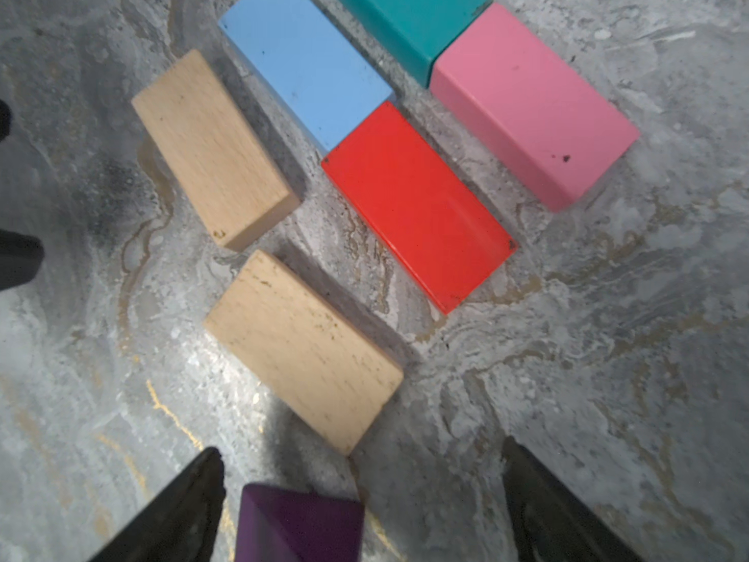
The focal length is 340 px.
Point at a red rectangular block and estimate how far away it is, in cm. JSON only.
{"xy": [420, 209], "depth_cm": 10.6}
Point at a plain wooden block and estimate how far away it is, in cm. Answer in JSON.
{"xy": [220, 162], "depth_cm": 11.1}
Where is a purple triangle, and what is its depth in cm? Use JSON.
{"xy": [298, 539], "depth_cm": 9.3}
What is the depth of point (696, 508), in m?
0.11
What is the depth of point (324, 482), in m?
0.11
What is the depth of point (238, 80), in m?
0.13
